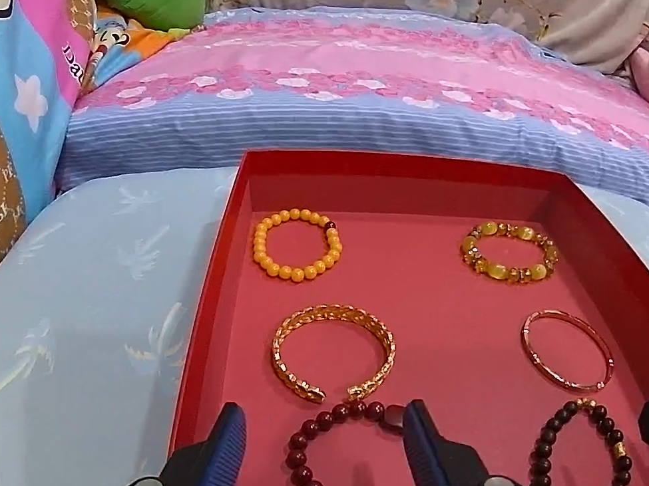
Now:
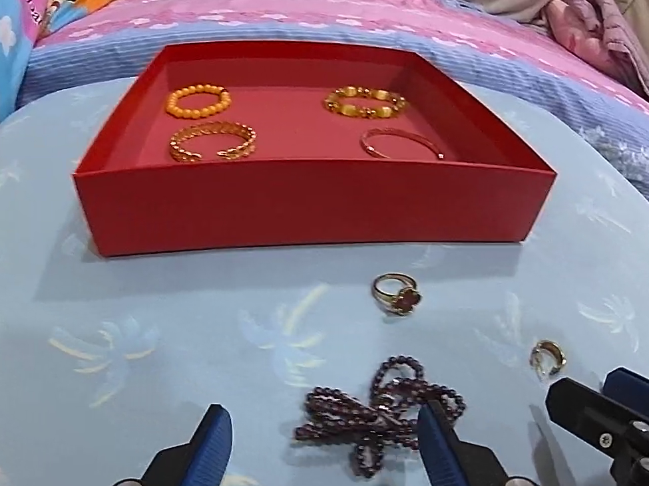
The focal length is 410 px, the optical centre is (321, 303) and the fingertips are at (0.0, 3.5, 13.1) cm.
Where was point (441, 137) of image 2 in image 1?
[603, 318]
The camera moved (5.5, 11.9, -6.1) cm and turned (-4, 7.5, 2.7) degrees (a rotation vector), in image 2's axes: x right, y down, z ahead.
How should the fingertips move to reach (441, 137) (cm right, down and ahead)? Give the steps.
Match in image 1: (603, 318)
Lens distortion: too large to triangulate
Estimated depth ≈ 30.4 cm
Right of the camera ≈ 9.7 cm
Down from the camera ≈ -13.4 cm
From the fingertips = (right, down, depth) - fingertips = (9.7, -13.4, 30.4) - (0.0, 3.5, 13.1) = (9.7, -16.9, 17.3) cm
Between the fingers? no
